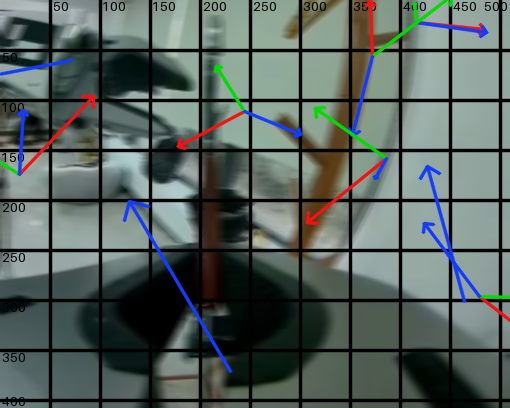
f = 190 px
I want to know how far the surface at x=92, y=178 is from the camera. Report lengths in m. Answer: 1.27 m
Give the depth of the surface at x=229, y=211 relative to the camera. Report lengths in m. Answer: 1.09 m
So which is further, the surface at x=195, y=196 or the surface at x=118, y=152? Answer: The surface at x=118, y=152
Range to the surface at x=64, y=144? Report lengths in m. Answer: 1.79 m
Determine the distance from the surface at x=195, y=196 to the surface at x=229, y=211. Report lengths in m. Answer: 0.22 m
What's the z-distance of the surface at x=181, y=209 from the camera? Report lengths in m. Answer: 1.33 m
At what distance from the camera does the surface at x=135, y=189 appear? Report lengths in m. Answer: 1.64 m
